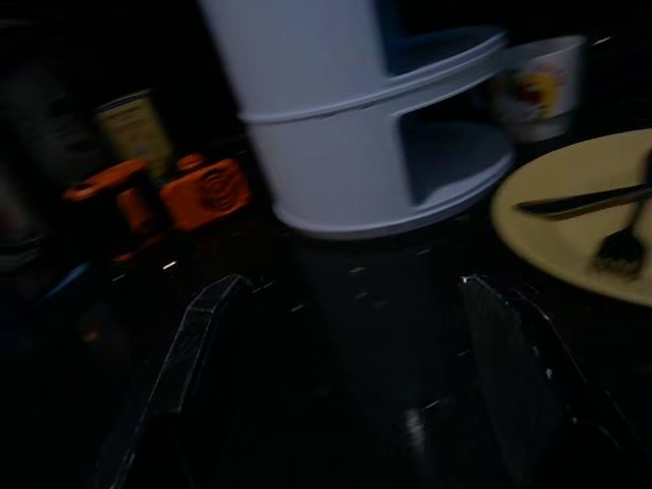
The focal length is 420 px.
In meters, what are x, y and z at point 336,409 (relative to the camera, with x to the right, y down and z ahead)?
(0.005, 0.087, 0.210)

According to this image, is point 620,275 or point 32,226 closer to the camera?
point 620,275

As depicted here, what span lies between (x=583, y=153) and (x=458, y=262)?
0.491 ft

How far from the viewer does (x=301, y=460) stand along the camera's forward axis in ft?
0.624

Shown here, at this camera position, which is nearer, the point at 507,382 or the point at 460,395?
the point at 507,382

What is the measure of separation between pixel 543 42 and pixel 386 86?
24.6 centimetres

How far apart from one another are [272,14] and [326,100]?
6.4 cm

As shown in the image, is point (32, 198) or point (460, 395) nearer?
point (460, 395)

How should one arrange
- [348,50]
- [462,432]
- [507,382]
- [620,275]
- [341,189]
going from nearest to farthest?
[507,382] < [462,432] < [620,275] < [348,50] < [341,189]

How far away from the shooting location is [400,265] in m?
0.298

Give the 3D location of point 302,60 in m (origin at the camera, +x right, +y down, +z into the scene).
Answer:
(-0.017, -0.119, 0.279)

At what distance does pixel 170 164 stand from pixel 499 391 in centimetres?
46.6

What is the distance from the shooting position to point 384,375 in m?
0.219

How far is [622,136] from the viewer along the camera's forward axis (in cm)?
33.1

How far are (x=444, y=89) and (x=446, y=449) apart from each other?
224mm

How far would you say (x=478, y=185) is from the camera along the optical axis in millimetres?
334

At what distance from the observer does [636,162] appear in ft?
1.013

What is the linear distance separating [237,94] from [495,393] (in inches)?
12.55

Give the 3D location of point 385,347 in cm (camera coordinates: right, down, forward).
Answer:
(3.3, 6.3, 23.6)

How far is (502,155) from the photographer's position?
0.362m

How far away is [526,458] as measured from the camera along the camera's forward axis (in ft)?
0.238

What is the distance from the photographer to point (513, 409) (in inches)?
3.06

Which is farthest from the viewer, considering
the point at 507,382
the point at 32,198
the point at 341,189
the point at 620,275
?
the point at 32,198
